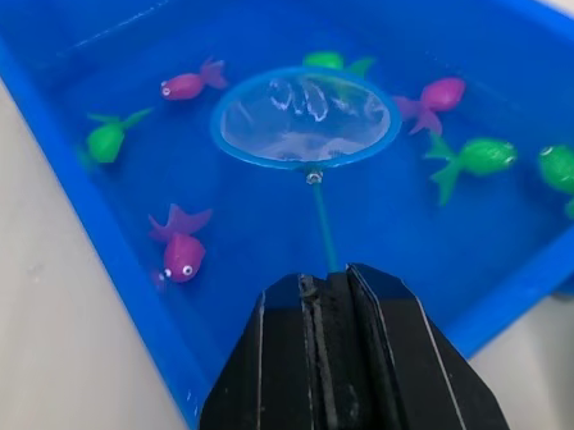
Looking through the camera, the spot at (x=105, y=23) is about 0.299 m away.
The spot at (x=473, y=131) sits 0.238 m from the camera.
Looking at the spot at (x=3, y=333) and the spot at (x=386, y=310), what sits nearer the lens is the spot at (x=386, y=310).
From the lens, the spot at (x=463, y=175) is about 0.229 m away.
The depth of the spot at (x=219, y=271) is 0.221 m.
The distance from the camera to the spot at (x=428, y=159) is 0.233 m.
The spot at (x=105, y=23) and the spot at (x=219, y=271) are 0.174 m apart.
Between the spot at (x=473, y=131) and the spot at (x=463, y=175), the distance is 0.025 m.
